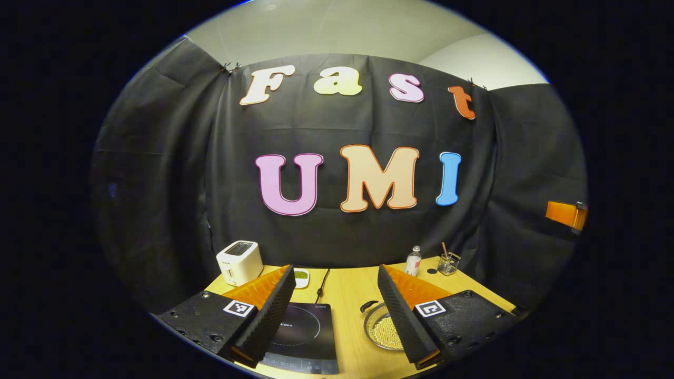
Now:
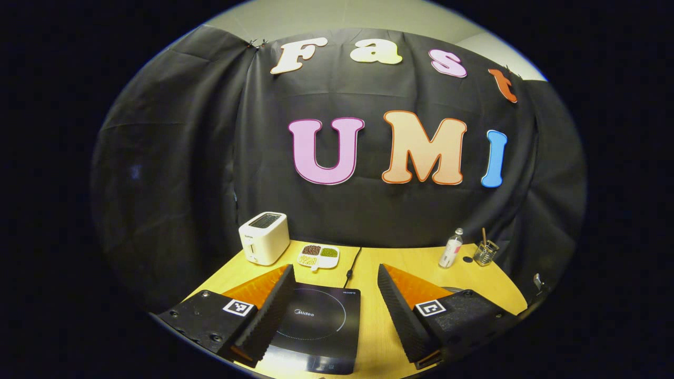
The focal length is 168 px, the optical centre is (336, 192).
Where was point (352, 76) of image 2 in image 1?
[314, 110]
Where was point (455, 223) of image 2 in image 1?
[414, 240]
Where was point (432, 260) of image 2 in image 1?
hidden
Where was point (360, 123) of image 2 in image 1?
[319, 158]
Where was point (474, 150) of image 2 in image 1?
[427, 174]
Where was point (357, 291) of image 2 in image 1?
[327, 306]
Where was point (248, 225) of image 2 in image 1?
[224, 252]
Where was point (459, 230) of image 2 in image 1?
[416, 248]
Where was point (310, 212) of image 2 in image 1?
[279, 240]
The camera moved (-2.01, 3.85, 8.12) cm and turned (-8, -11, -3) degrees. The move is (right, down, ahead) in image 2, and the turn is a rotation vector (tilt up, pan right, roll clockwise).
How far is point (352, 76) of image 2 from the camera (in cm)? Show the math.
Match in image 1: (314, 110)
Lens distortion: too large to triangulate
Estimated depth ≈ 56.7 cm
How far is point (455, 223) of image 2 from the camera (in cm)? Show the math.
Match in image 1: (414, 240)
Lens distortion: too large to triangulate
Estimated depth ≈ 60.9 cm
